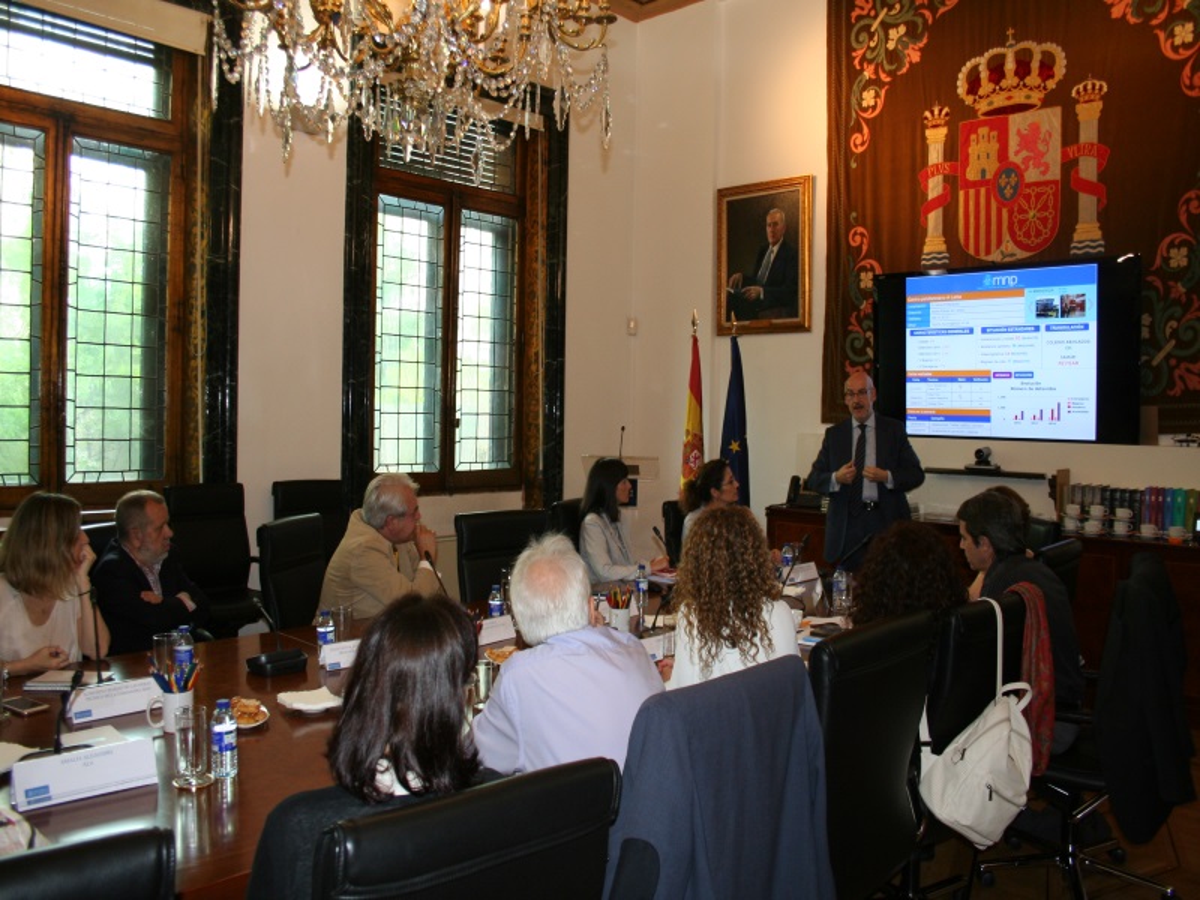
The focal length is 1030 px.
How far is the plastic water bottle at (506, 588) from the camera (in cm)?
374.9
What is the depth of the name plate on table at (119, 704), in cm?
241.6
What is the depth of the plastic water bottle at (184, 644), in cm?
229.7
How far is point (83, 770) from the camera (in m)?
1.905
